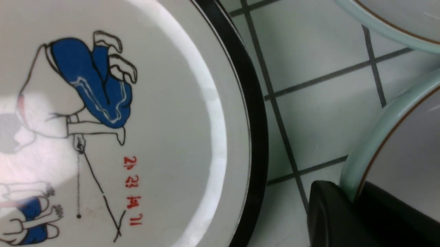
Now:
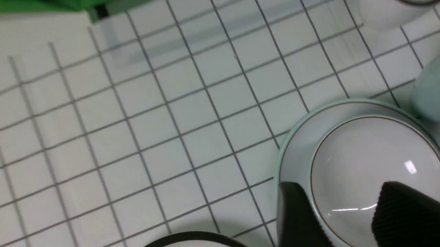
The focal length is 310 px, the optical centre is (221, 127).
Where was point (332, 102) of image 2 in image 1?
out of view
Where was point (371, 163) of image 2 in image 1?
out of view
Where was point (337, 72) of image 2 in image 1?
out of view
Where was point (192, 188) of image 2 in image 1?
out of view
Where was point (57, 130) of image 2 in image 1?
out of view
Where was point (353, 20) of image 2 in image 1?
out of view
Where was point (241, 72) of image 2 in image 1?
out of view
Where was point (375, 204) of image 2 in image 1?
on the gripper
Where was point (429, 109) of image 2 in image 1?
out of view
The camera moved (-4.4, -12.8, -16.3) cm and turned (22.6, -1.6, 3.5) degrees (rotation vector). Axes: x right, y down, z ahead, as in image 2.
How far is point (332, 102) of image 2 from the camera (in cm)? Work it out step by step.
Same point in image 1: out of view, so can't triangulate
Depth by eye ≈ 33.4 cm
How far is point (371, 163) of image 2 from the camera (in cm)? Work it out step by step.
Same point in image 1: out of view, so can't triangulate
Depth by eye ≈ 30.8 cm
